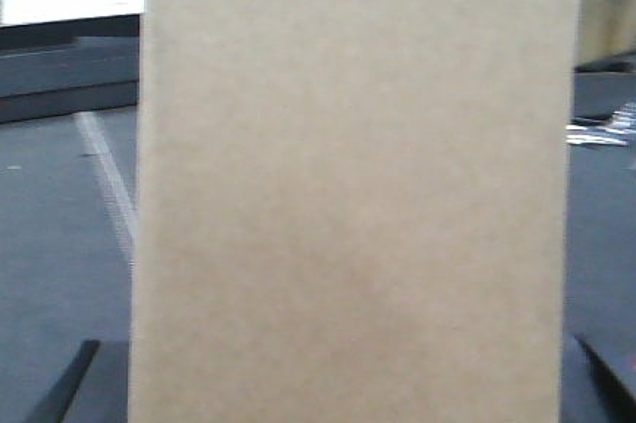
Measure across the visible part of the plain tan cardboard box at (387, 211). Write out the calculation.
Actual size ≈ 4.8 cm
Endpoints: (138, 206), (564, 216)
Size in pixels = √((564 − 138)² + (216 − 206)²) = 426 px
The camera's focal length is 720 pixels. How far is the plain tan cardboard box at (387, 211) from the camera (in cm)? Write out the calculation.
Depth = focal length × actual size / size in pixels = 720 × 4.8 / 426 = 8.1 cm
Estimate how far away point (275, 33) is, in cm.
8.0
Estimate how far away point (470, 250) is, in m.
0.080
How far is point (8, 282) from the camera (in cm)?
65.1
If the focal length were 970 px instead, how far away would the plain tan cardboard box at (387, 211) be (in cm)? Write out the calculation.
Depth = focal length × actual size / size in pixels = 970 × 4.8 / 426 = 10.9 cm
